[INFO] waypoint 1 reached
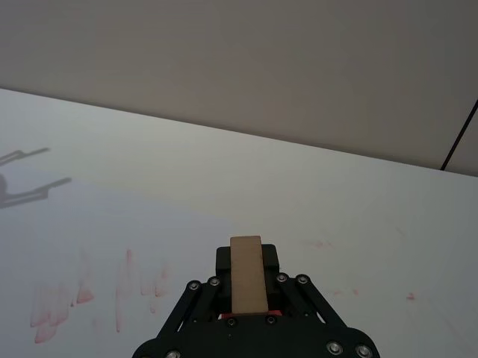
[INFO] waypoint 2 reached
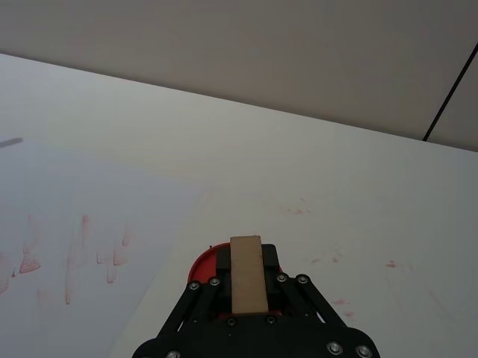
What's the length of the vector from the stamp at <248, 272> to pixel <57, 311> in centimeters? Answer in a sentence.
The estimated distance from pixel <57, 311> to the stamp at <248, 272> is 12.9 centimeters.
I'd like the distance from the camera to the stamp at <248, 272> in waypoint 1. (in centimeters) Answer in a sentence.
The stamp at <248, 272> in waypoint 1 has a depth from the camera of 14.4 centimeters.
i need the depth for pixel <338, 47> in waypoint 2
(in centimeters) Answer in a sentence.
Pixel <338, 47> in waypoint 2 is at a depth of 36.0 centimeters.
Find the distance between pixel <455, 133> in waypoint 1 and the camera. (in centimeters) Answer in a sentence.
Measured from the camera, pixel <455, 133> in waypoint 1 is 38.8 centimeters away.
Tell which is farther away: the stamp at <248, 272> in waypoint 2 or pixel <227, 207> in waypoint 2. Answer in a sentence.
Of the stamp at <248, 272> in waypoint 2 and pixel <227, 207> in waypoint 2, the camera is farther from pixel <227, 207> in waypoint 2.
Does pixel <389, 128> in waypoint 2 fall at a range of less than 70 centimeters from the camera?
Yes.
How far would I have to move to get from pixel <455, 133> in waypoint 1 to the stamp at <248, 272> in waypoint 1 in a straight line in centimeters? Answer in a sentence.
The vector from pixel <455, 133> in waypoint 1 to the stamp at <248, 272> in waypoint 1 has a length of 38.9 centimeters.
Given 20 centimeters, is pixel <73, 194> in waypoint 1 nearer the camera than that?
No.
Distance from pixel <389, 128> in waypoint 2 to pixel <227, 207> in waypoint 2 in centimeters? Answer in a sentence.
From pixel <227, 207> in waypoint 2 to pixel <389, 128> in waypoint 2 it is 28.1 centimeters.
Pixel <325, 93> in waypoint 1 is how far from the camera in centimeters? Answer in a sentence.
Pixel <325, 93> in waypoint 1 has a depth from the camera of 40.0 centimeters.
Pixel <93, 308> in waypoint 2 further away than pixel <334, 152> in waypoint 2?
No.
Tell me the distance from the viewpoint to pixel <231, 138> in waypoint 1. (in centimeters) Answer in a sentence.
The image puts pixel <231, 138> in waypoint 1 at a depth of 43.0 centimeters.
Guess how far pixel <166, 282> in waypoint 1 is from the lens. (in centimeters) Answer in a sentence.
Pixel <166, 282> in waypoint 1 lies at roughly 24.3 centimeters from the camera.
